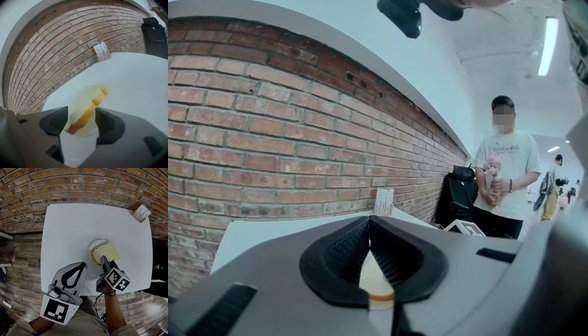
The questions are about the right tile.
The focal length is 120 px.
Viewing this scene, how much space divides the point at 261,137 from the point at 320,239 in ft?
1.325

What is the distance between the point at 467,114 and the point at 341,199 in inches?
81.24

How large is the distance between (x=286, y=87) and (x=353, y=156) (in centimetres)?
36.8

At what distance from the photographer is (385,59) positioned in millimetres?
366

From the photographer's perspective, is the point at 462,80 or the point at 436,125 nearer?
the point at 436,125

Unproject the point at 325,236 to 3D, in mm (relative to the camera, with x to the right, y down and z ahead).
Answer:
(-35, 47, 72)

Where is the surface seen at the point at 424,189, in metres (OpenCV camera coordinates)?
(0.422, 0.195, 1.065)

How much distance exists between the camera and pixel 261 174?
28.8 centimetres

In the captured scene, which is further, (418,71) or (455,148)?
(455,148)

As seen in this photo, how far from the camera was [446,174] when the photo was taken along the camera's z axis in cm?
149.0

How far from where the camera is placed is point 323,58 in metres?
0.332

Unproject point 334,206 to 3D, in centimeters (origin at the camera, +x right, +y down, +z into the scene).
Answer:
(-18.5, 16.6, 49.2)

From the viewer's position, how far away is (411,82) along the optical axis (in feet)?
1.603

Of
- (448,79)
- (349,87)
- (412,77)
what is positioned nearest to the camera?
(349,87)

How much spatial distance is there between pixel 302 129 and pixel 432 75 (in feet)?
2.717

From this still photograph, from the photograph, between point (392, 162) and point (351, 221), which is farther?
point (392, 162)

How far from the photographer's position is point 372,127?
55.9 cm

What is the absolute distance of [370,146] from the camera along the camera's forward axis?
1.868ft

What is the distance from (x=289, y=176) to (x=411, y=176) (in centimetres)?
75.4

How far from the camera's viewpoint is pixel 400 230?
85 mm

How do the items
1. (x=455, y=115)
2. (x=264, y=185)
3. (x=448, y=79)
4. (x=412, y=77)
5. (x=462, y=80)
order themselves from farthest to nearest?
(x=462, y=80) > (x=455, y=115) > (x=448, y=79) > (x=412, y=77) > (x=264, y=185)

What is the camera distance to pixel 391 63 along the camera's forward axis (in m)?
0.389

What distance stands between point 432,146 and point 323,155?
3.093 ft
